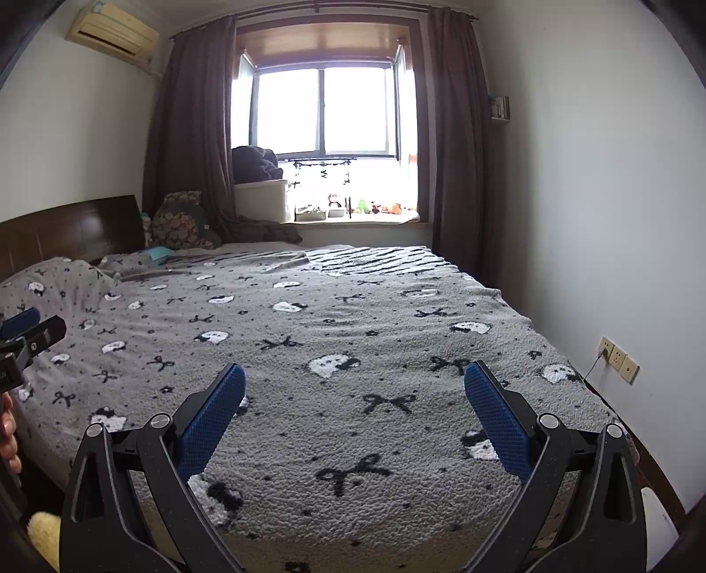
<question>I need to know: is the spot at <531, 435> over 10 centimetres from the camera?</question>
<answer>no</answer>
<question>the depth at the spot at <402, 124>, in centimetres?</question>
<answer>I'd say 218.1 centimetres.</answer>
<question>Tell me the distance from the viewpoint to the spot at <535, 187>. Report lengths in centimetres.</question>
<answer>The spot at <535, 187> sits about 126.6 centimetres away.</answer>
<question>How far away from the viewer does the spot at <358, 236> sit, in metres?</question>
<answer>1.855 metres, roughly.</answer>
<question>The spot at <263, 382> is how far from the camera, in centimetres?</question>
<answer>Roughly 44.4 centimetres.</answer>
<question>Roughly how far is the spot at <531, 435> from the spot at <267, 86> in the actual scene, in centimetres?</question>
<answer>My estimate is 305.4 centimetres.</answer>
